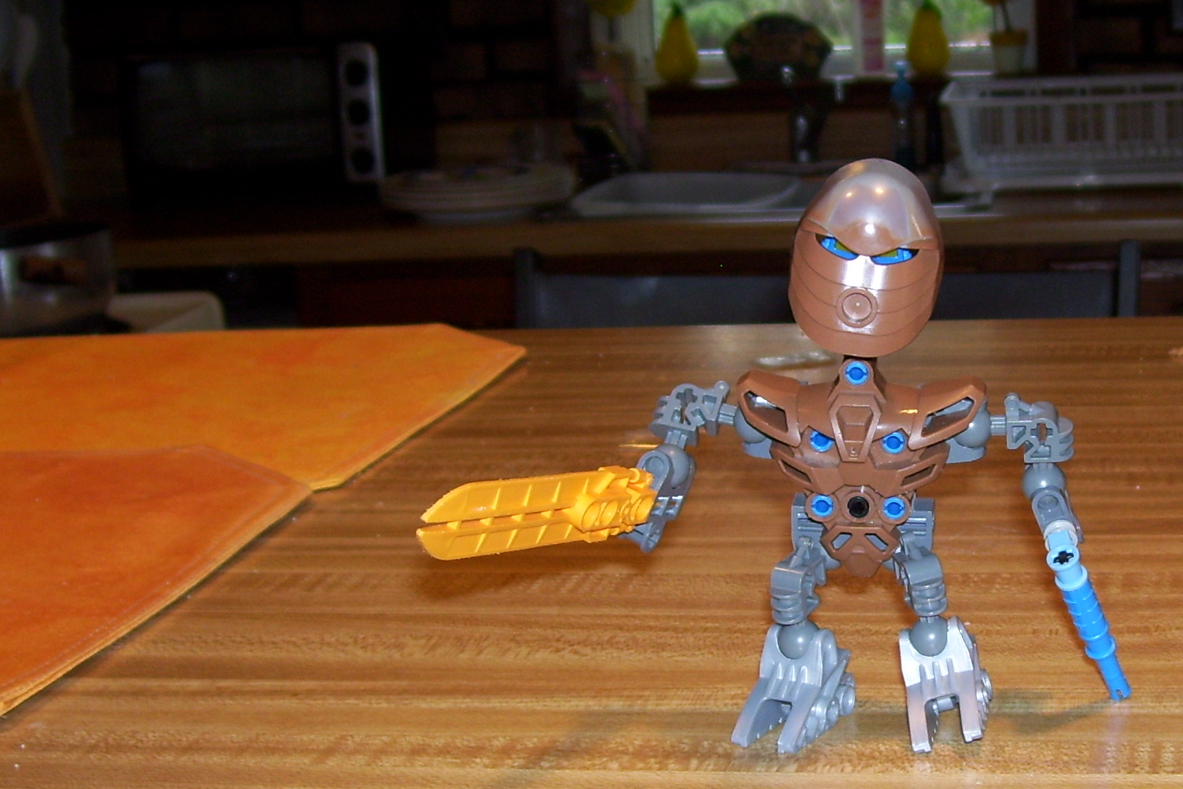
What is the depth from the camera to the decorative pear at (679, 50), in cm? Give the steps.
Edges: (677, 5), (677, 85)
True size parallel to the image plane ≈ 12.4 cm
Size in pixels = 85 - 5 = 80 px
Focal length ≈ 2280 px
Distance from the camera = focal length × true size / size in pixels = 2280 × 12.4 / 80 = 353.4 cm
